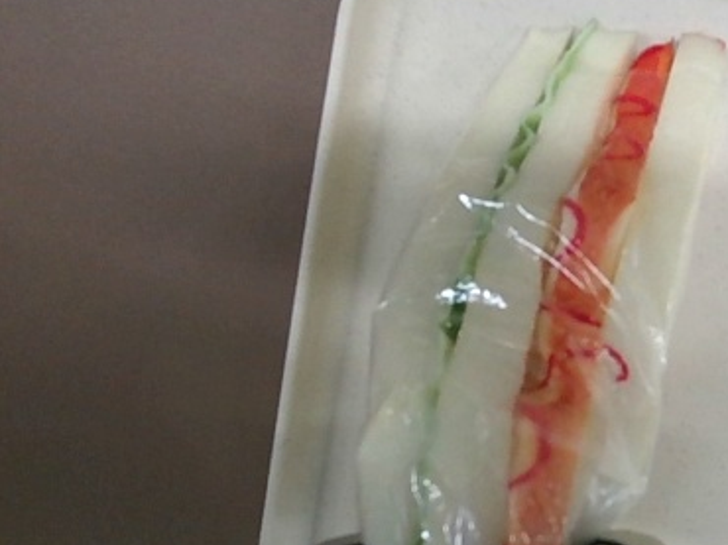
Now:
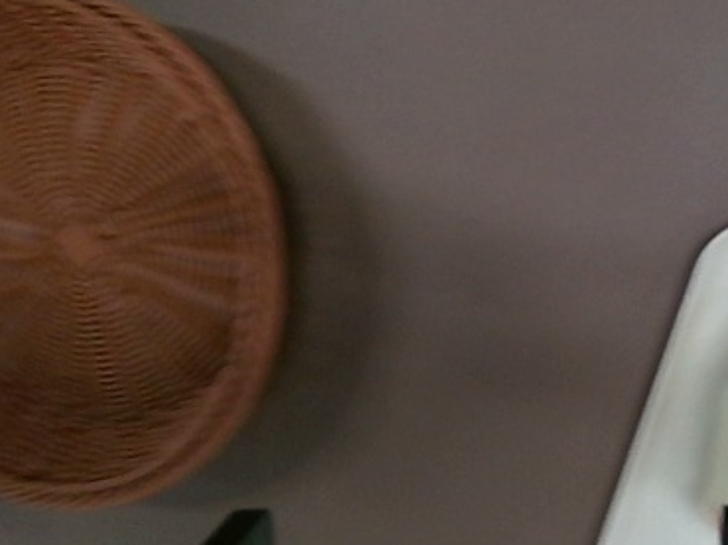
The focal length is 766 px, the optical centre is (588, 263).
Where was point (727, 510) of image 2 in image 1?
on the gripper
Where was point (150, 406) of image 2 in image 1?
out of view
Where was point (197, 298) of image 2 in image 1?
out of view
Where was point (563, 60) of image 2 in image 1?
out of view
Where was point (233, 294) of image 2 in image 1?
out of view
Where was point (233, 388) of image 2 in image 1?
out of view
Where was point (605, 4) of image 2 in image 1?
out of view
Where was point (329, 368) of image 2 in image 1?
out of view
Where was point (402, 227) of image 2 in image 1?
out of view
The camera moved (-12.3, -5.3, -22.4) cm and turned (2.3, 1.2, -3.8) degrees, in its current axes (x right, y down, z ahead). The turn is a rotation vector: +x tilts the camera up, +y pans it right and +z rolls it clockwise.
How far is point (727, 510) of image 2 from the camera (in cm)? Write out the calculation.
Same point in image 1: it moves with the camera, so can't triangulate
Estimated depth ≈ 14.1 cm
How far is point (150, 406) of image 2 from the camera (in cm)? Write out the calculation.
Same point in image 1: out of view, so can't triangulate
Estimated depth ≈ 46.2 cm
